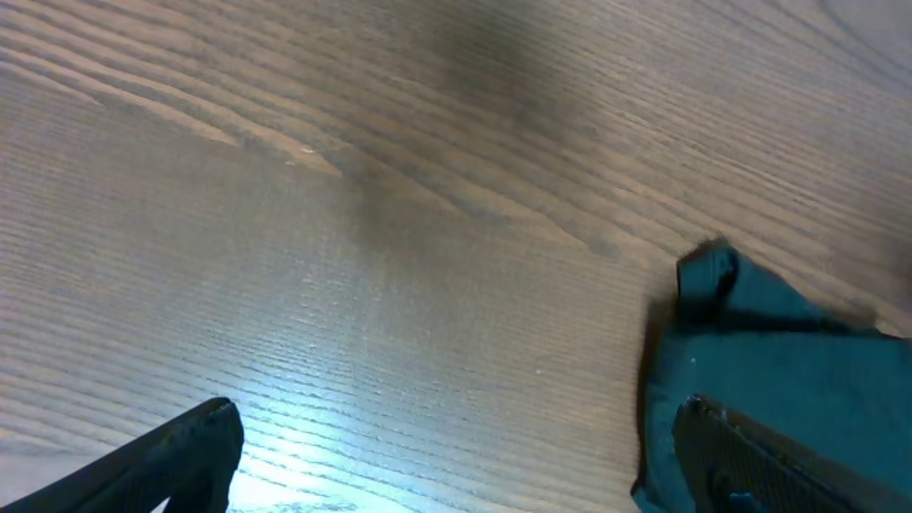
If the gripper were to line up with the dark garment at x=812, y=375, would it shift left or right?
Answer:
Right
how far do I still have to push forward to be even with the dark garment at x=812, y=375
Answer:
18.5 cm
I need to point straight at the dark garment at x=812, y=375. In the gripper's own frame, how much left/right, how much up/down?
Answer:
Right: 25.1 cm and down: 14.7 cm
